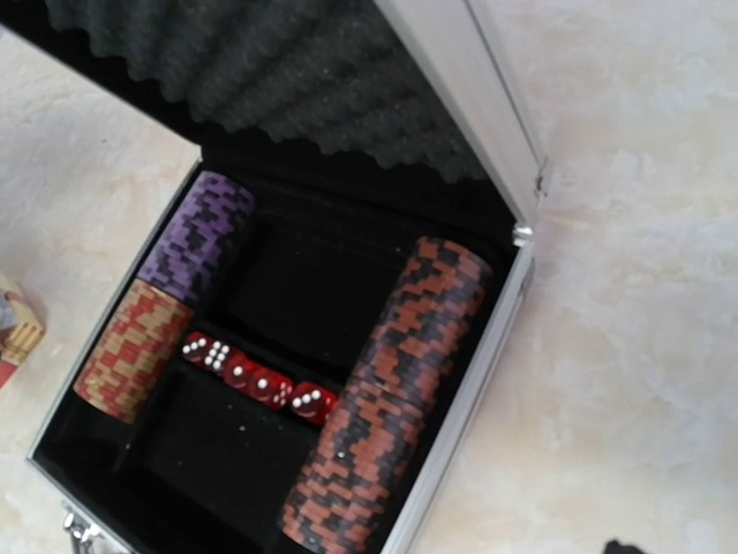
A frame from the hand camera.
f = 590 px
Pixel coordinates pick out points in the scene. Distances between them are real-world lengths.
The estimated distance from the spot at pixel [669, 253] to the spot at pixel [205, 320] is 24 centimetres.
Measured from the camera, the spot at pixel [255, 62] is 21 centimetres away.
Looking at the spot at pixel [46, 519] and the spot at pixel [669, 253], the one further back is the spot at pixel [46, 519].
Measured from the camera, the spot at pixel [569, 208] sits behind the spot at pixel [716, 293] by 4 centimetres.
